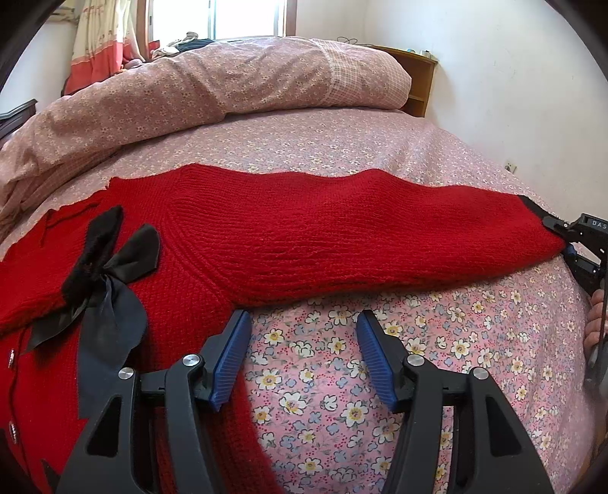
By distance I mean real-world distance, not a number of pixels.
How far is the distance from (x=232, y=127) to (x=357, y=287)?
0.35 meters

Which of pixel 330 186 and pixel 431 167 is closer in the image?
pixel 330 186

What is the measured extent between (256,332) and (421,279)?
9.5cm

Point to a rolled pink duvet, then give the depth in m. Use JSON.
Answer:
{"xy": [190, 87], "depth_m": 0.279}

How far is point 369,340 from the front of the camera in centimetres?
9.2

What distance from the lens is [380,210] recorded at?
161 mm

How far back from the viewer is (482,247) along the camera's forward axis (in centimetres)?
13.3

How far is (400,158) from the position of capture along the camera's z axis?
0.25 metres

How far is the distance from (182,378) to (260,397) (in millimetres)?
40

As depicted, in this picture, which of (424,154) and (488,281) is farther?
(424,154)

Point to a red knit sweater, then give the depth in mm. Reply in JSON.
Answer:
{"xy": [304, 247], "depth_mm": 131}

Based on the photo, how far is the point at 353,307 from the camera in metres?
0.12

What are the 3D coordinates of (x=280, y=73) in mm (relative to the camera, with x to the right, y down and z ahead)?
(-45, -342, 342)

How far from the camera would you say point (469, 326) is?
109 mm

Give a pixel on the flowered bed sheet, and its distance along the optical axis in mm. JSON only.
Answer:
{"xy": [342, 386], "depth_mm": 93}

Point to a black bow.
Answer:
[103,274]

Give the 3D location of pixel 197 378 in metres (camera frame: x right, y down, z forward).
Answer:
(-0.037, 0.043, 0.068)

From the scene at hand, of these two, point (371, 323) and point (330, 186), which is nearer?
point (371, 323)

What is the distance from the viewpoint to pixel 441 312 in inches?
4.63

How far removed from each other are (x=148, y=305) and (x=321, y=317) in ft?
0.30

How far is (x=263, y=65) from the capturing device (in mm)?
327
